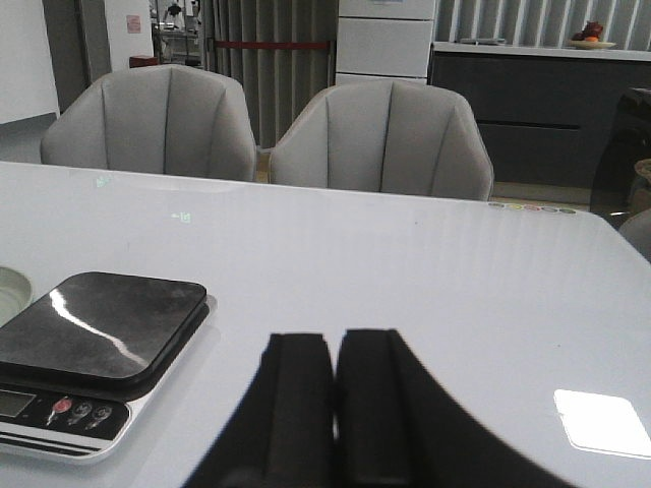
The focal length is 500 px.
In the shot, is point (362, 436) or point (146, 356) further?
point (146, 356)

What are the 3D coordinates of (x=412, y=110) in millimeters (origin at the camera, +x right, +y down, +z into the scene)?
(200, -272, 1119)

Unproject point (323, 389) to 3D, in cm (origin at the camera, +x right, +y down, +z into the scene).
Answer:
(0.0, 3.0, 9.6)

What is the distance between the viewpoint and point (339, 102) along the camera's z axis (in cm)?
114.2

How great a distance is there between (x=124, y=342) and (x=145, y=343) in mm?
16

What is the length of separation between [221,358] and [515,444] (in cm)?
23.7

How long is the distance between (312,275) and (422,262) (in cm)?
14.2

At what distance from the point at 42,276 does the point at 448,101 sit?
2.820ft

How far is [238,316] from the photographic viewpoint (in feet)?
1.61

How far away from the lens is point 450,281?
578 mm

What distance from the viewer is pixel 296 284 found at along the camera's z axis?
1.833ft

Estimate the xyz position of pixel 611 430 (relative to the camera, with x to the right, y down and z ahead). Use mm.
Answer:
(212, 145, 370)

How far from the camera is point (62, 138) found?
1.12 m

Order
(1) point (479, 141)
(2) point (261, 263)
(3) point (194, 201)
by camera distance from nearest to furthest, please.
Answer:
(2) point (261, 263) → (3) point (194, 201) → (1) point (479, 141)

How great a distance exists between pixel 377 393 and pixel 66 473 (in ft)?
0.99

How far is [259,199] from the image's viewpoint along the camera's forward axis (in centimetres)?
81.8

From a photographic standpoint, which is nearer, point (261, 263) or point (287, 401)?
point (287, 401)

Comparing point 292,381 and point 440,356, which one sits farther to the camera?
point 440,356

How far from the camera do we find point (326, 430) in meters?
0.08

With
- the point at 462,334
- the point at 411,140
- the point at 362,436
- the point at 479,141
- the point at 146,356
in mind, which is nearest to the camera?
the point at 362,436

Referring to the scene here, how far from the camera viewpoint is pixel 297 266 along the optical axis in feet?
1.97

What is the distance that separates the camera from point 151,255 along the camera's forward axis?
61.2 centimetres

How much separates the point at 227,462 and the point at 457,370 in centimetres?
38.5
